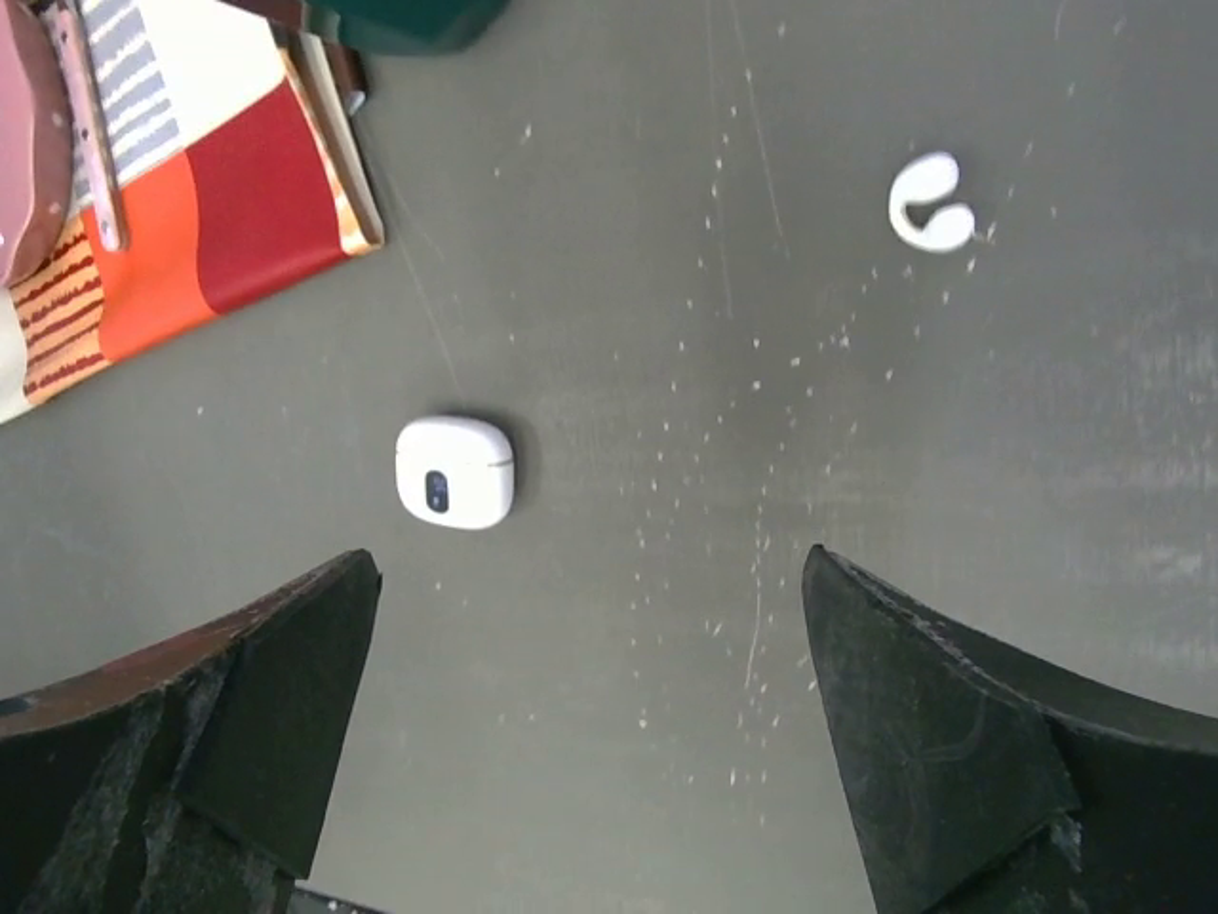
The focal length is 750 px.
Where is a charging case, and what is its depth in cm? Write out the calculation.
Position in the image: (453, 457)
Opposite edges: (454, 417), (454, 526)
Apparent span = 526 − 417 = 109 px
True span ≈ 4.4 cm
Distance from the camera = focal length × true span / apparent span = 750 × 4.4 / 109 = 30.3 cm
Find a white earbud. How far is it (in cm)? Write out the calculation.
Position in the image: (927, 179)
Opposite edges: (913, 160), (942, 251)
Apparent span = √((942 − 913)² + (251 − 160)²) = 96 px
True span ≈ 2.9 cm
Distance from the camera = focal length × true span / apparent span = 750 × 2.9 / 96 = 22.7 cm
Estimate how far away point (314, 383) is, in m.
0.354
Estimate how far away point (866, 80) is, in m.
0.229
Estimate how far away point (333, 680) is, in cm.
12.5
